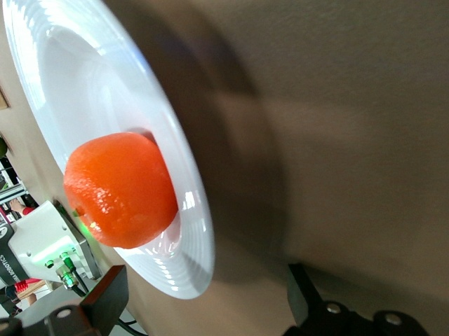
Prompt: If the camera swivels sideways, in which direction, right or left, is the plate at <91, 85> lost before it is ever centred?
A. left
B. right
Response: B

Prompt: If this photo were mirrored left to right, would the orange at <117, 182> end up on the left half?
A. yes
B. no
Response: B

